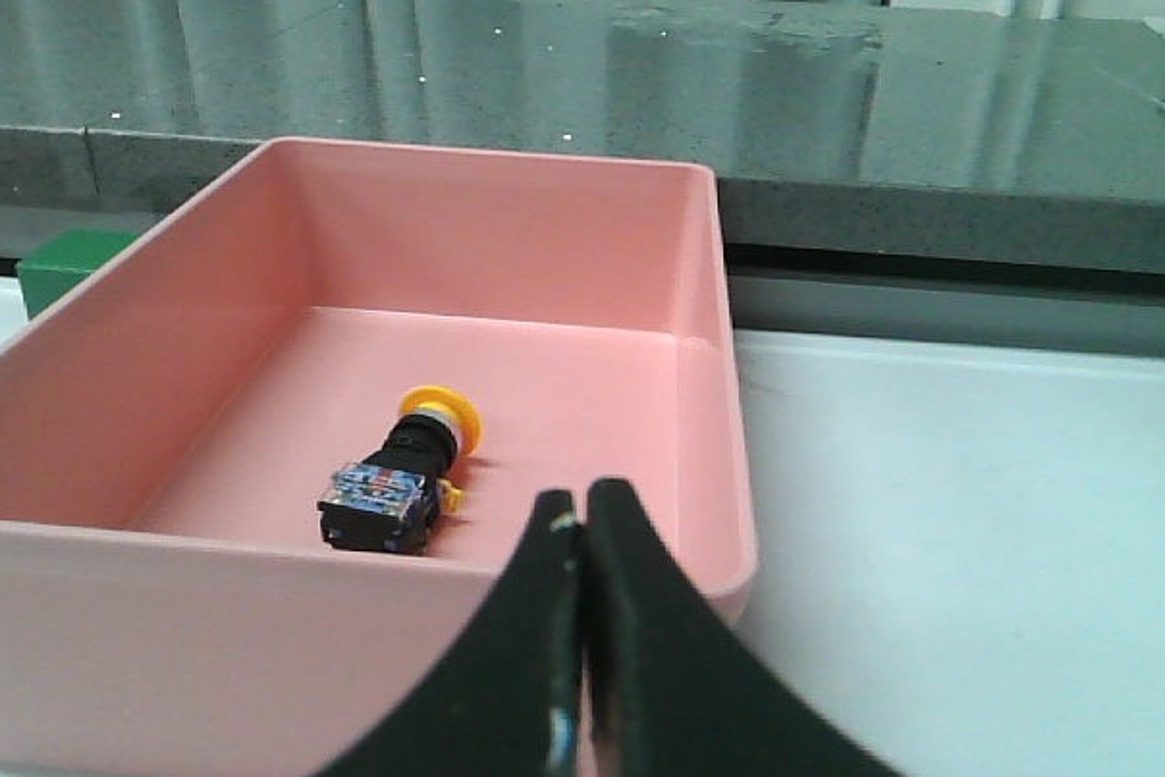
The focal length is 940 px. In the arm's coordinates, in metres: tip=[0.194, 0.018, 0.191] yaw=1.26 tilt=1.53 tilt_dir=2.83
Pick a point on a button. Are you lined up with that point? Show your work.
Button: pixel (404, 469)
Spot straight below the gripper: below the image
Gap right in the image ≈ -0.071 m
Gap up in the image ≈ 0.211 m
Image right, in the arm's axes = (cos(yaw), sin(yaw)) = (cos(1.26), sin(1.26)) = (0.306, 0.952)
Image up, in the arm's axes = (-sin(yaw), cos(yaw)) = (-0.952, 0.306)
Move = gap right * image right + gap up * image up = -0.071 * (0.306, 0.952) + 0.211 * (-0.952, 0.306) = (-0.223, -0.003) m
Target = tip + move = (0.194, 0.018) + (-0.223, -0.003) = (-0.029, 0.015) m
Distance to move = sqrt((-0.223)^2 + (-0.003)^2) = 0.223 m
Lined up (within 0.02 m)? 0.223 >= 0.02, so no
